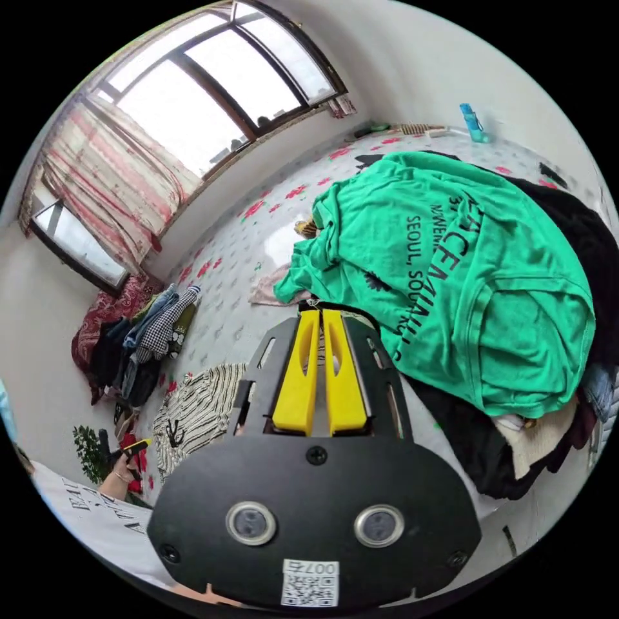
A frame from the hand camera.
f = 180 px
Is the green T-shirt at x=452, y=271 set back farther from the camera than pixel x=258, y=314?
no
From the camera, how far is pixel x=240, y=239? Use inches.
37.0 inches
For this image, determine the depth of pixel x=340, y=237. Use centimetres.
37.3 centimetres
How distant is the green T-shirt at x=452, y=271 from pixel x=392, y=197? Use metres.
0.177 metres
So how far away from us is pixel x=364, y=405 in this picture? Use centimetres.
6.3 centimetres
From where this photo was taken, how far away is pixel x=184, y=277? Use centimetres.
117.6 centimetres
